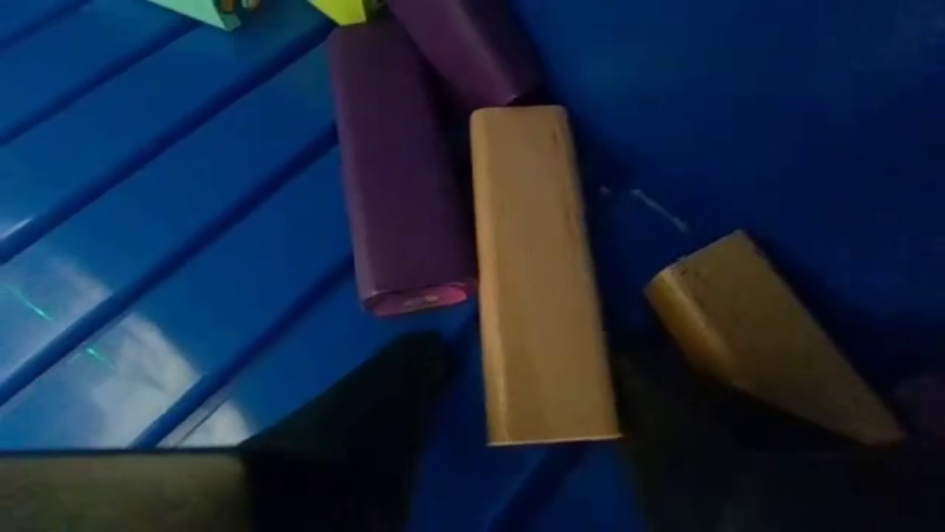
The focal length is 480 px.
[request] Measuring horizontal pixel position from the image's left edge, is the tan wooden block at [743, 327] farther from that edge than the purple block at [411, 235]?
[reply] yes
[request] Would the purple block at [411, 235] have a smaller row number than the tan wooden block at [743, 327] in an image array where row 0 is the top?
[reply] yes
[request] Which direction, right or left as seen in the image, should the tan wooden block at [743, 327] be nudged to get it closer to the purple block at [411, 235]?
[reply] left
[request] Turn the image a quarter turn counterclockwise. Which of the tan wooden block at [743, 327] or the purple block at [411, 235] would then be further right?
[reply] the tan wooden block
